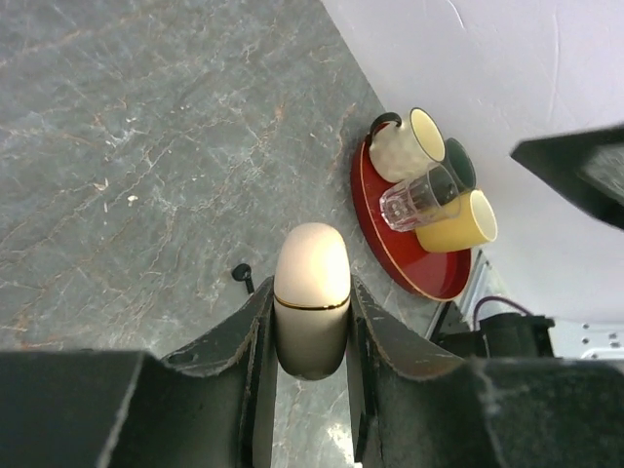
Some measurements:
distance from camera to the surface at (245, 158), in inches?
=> Its depth is about 16.5 in.
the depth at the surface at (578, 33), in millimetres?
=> 543 mm, roughly.
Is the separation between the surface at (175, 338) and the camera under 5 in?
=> no
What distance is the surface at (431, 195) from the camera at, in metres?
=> I'd estimate 0.504 m.
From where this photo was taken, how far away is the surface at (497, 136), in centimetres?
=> 66.2 cm from the camera.
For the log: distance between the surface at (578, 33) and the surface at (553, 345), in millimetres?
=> Looks like 442 mm.
